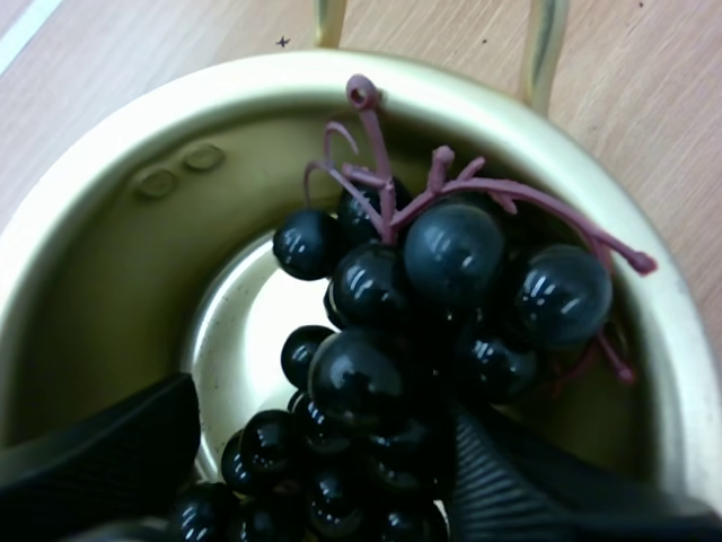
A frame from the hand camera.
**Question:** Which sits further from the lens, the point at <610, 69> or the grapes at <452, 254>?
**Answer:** That's the point at <610, 69>.

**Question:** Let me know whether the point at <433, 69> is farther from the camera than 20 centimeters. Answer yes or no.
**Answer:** No.

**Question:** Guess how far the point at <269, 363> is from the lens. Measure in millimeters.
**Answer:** The point at <269, 363> sits about 158 millimeters away.

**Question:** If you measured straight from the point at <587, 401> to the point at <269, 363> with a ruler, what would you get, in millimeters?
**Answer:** It's about 104 millimeters.

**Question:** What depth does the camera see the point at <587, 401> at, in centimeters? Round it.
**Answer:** The depth is 10 centimeters.

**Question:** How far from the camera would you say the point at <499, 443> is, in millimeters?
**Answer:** Around 76 millimeters.

